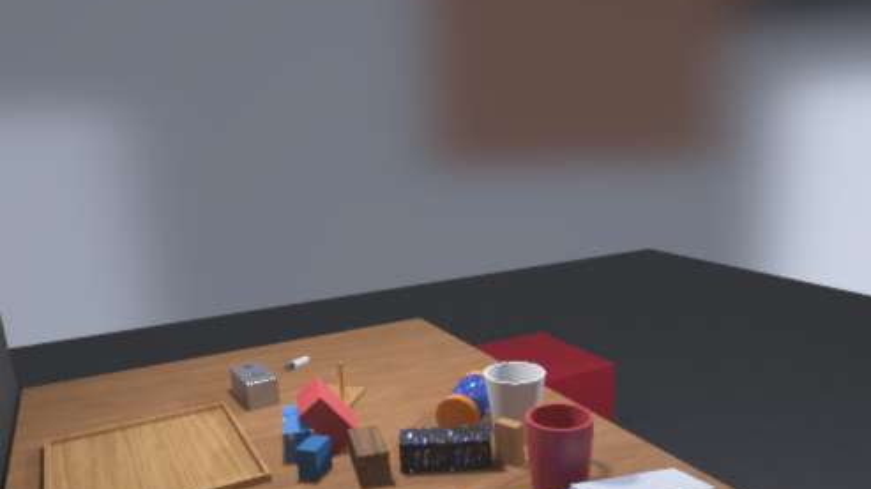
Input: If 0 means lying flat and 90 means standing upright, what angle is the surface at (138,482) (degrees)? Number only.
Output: 0
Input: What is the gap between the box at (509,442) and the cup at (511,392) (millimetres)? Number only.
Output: 32
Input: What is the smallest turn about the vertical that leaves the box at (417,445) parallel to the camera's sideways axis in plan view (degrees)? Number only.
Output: 0
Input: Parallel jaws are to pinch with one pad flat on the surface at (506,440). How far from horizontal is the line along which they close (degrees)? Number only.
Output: 0
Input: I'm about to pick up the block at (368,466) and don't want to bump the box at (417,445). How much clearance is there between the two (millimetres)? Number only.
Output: 15
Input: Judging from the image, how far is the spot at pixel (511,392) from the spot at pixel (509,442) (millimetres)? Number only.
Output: 70
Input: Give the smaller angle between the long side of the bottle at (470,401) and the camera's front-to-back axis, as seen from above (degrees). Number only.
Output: 21
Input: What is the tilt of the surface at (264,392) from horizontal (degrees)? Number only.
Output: 90
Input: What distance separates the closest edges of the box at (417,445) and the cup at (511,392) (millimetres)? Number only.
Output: 33
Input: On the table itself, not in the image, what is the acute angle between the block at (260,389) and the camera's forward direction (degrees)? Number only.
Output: 31
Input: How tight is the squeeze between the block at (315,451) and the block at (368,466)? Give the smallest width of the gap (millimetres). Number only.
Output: 24
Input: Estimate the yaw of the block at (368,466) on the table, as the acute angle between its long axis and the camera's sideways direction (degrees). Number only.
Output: 75
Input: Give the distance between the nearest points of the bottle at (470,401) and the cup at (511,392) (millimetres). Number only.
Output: 12
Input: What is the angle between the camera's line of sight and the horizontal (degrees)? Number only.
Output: 10
